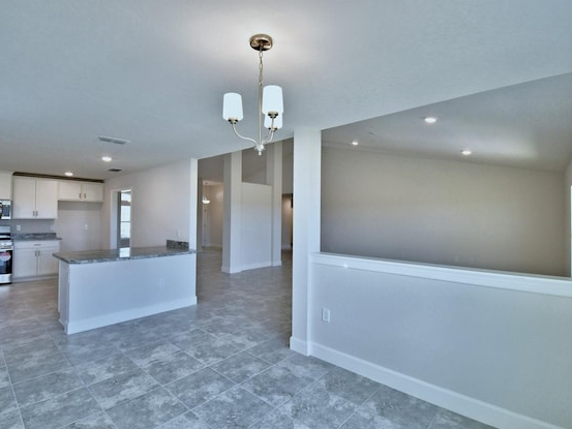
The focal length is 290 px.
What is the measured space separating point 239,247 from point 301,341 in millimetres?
4450

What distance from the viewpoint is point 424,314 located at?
2371 mm

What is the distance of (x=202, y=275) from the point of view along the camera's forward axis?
6.81 metres

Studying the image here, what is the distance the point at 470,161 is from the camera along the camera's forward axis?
615 cm

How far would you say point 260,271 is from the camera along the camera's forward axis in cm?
725

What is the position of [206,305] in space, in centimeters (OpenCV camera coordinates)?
(-127, 145, 454)

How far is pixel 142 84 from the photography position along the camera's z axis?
2.09 m

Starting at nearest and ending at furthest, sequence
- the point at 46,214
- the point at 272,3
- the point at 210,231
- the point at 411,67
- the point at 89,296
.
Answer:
the point at 272,3
the point at 411,67
the point at 89,296
the point at 46,214
the point at 210,231

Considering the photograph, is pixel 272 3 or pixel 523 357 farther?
pixel 523 357

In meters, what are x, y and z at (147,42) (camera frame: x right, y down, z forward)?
(-0.76, -0.94, 1.56)

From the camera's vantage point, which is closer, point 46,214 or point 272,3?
point 272,3

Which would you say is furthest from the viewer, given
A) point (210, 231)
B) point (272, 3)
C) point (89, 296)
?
point (210, 231)

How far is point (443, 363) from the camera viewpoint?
7.43ft

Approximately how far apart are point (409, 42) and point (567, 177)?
4970 mm

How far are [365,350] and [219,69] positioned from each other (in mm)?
2611

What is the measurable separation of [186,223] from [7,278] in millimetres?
4111

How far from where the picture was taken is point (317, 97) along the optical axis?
2.30m

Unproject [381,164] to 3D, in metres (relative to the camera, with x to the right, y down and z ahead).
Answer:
(2.47, -1.30, 7.60)

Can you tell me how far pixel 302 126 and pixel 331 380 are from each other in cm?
244

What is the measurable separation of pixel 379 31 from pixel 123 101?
2079mm

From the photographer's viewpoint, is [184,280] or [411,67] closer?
[411,67]

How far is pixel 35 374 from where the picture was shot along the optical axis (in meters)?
2.48

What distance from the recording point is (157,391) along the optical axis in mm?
2291
